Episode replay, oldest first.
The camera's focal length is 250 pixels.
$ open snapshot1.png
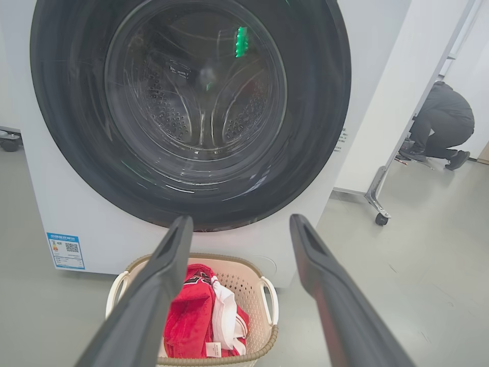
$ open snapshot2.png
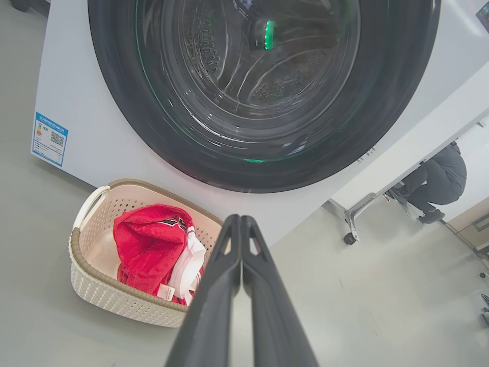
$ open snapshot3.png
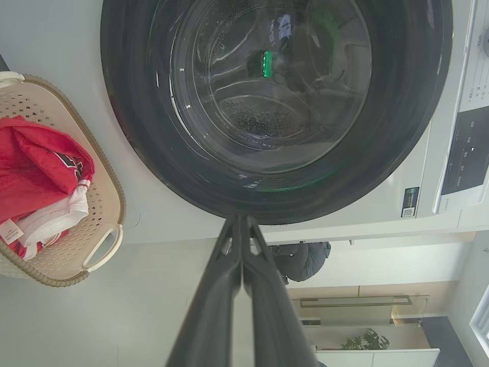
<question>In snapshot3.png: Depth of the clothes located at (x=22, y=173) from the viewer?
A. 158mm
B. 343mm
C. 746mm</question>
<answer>B</answer>
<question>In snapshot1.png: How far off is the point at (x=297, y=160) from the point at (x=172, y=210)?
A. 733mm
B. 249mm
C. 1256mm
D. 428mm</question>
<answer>B</answer>
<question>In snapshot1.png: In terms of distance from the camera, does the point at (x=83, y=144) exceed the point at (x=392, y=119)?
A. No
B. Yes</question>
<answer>A</answer>
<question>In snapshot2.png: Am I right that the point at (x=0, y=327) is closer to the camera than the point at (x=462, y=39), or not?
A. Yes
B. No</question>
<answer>A</answer>
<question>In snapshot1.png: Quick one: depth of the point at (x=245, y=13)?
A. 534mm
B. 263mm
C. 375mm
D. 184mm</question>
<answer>C</answer>
